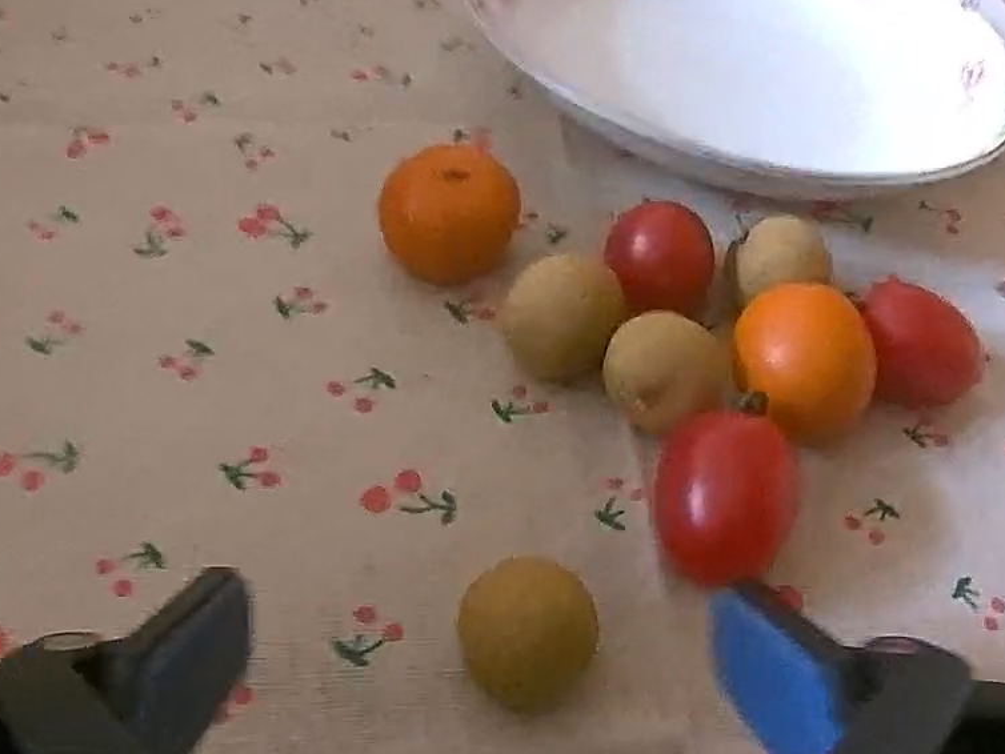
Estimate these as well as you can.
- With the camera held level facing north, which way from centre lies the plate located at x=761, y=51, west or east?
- east
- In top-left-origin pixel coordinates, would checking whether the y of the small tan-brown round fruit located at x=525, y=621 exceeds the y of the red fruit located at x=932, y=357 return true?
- yes
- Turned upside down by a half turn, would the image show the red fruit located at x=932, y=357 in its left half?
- yes
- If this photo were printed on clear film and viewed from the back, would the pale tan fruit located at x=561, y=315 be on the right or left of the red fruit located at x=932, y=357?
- right
